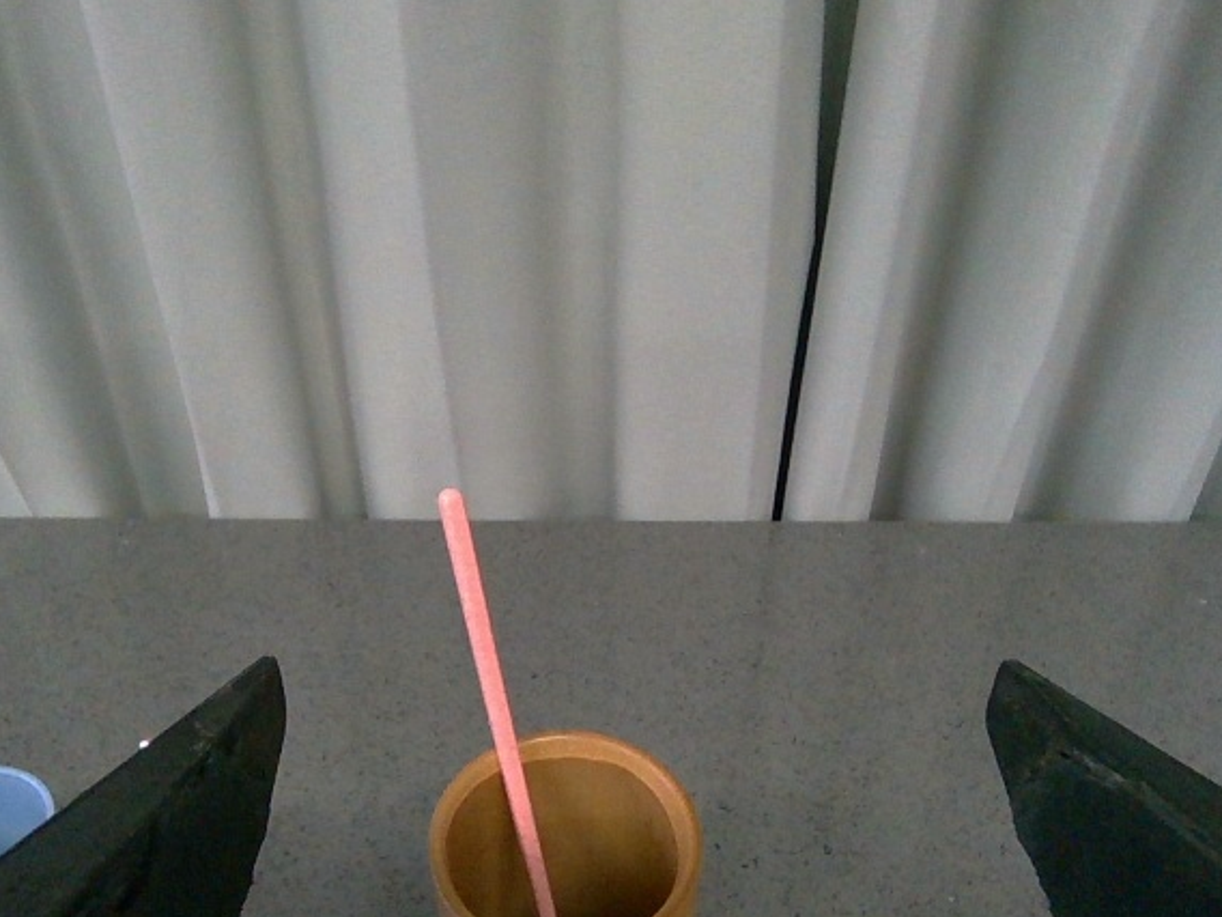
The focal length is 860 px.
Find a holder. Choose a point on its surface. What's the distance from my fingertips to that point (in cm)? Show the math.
Where the fingertips would meet: pixel (616, 684), depth: about 10.0 cm
Holder: pixel (564, 879), depth: about 31.0 cm
Ahead = object depth - fingertip depth = 31.0 - 10.0 = 21.0 cm
Right of the fingertips: about -0.2 cm
Down from the fingertips: about 11.8 cm
Total distance = sqrt(ahead^2 + right^2 + down^2) = sqrt(21.0^2 + (-0.2)^2 + 11.8^2) = 24.1 cm
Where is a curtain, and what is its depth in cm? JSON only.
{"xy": [807, 244], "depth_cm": 56.9}
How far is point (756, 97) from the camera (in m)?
0.492
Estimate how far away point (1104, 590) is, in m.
0.564
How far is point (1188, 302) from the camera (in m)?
0.569
